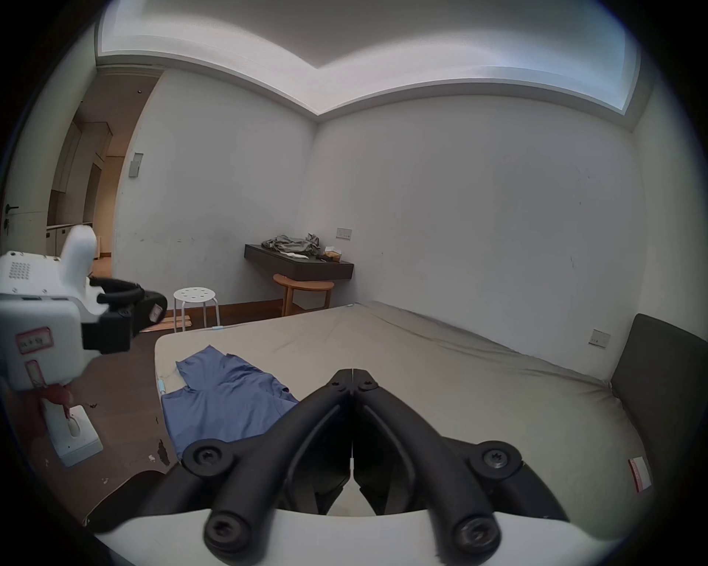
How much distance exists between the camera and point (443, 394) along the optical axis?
0.626m

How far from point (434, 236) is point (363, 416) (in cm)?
146.9

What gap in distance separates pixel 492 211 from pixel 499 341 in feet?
2.772

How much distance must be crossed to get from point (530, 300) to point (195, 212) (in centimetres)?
261.7

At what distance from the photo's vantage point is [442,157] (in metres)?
1.285

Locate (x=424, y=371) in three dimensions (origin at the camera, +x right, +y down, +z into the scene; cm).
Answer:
(28.1, 35.6, 76.3)

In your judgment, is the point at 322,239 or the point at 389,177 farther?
the point at 322,239

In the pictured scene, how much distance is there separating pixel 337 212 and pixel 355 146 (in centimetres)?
70.1

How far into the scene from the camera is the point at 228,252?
179.2cm

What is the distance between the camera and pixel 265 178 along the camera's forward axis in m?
1.846

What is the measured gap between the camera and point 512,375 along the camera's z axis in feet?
2.490

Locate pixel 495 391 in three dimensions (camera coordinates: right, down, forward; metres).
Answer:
(0.565, 0.434, 0.639)

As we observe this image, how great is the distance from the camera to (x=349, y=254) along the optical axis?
1.852 metres

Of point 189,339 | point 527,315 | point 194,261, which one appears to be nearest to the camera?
point 189,339

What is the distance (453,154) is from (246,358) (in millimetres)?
1735

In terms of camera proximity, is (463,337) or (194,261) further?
(194,261)

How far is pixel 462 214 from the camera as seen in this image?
1244 mm

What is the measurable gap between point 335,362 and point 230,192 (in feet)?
5.936

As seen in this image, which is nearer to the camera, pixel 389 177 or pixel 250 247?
pixel 389 177

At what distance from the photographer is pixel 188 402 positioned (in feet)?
1.170

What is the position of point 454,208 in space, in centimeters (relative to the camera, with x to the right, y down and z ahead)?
(68.8, -51.8, 127.7)

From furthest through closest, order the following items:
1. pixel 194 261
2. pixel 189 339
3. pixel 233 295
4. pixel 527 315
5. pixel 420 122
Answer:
pixel 233 295
pixel 194 261
pixel 420 122
pixel 527 315
pixel 189 339

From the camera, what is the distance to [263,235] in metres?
2.027
